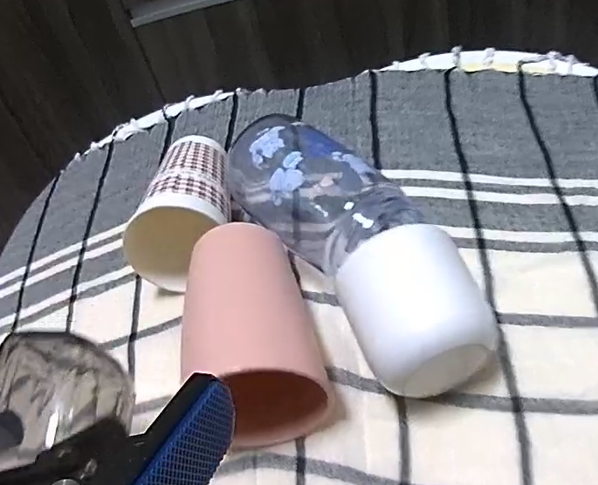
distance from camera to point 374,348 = 0.246 m
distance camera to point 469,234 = 0.325 m
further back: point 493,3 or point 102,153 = point 493,3
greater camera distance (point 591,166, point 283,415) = point 591,166
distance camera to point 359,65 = 0.931 m
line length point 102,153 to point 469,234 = 0.360 m
